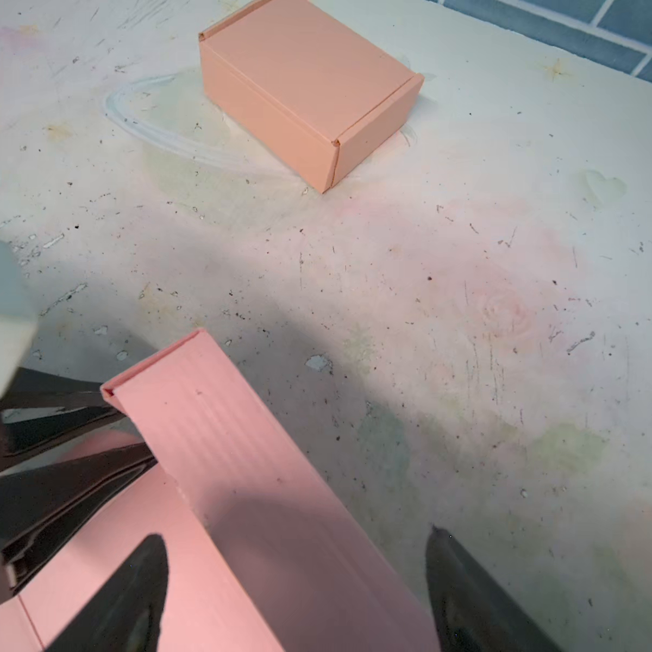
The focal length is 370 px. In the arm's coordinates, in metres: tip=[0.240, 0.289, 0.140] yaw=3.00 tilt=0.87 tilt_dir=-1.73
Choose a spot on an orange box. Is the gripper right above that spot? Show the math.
Orange box: at (320, 93)
Where the gripper would land: (286, 544)
Gap right in the image: about 0.029 m
Gap up in the image: about 0.282 m
Image right, in the arm's axes = (cos(yaw), sin(yaw)) = (cos(3.00), sin(3.00)) = (-0.990, 0.141)
Image up, in the arm's axes = (-sin(yaw), cos(yaw)) = (-0.141, -0.990)
Move = gap right * image right + gap up * image up = 0.029 * (-0.990, 0.141) + 0.282 * (-0.141, -0.990) = (-0.068, -0.275) m
New position = tip + move = (0.240, 0.289) + (-0.068, -0.275) = (0.172, 0.014) m
Length of the move = sqrt((-0.068)^2 + (-0.275)^2) = 0.283 m
Lined up (within 0.02 m)? 0.283 >= 0.02, so no
